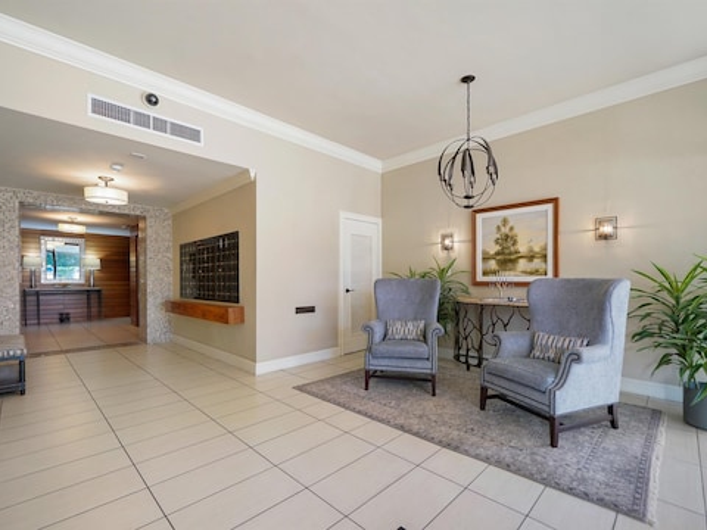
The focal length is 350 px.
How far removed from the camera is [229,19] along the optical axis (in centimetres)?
265

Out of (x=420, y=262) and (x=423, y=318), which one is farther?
(x=420, y=262)

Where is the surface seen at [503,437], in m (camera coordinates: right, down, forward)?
(1.08, 1.25, 2.53)

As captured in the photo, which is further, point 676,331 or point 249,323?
point 249,323

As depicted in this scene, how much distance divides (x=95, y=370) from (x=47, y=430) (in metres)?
1.95

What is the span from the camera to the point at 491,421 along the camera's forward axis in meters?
2.81

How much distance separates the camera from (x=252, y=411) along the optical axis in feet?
10.2

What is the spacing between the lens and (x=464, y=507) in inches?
71.2

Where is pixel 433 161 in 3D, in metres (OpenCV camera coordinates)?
(1.19, -1.54, 5.21)

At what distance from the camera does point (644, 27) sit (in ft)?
9.03

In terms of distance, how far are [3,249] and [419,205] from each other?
243 inches

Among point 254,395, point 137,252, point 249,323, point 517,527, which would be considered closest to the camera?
point 517,527

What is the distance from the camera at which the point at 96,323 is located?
29.0 feet

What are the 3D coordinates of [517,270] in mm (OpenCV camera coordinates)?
(2013, 64, 4303)

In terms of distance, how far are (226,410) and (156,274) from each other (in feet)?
13.8

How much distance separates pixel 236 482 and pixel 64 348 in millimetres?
5476

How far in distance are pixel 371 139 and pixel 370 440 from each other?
3.85m

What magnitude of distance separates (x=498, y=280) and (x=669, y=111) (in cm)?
231

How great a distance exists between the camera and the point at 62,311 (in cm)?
888

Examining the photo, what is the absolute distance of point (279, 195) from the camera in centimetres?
448

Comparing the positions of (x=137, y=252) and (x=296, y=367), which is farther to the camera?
(x=137, y=252)

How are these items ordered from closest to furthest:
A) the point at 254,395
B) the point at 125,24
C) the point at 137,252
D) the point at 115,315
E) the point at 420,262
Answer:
the point at 125,24
the point at 254,395
the point at 420,262
the point at 137,252
the point at 115,315

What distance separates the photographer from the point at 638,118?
3.50 m
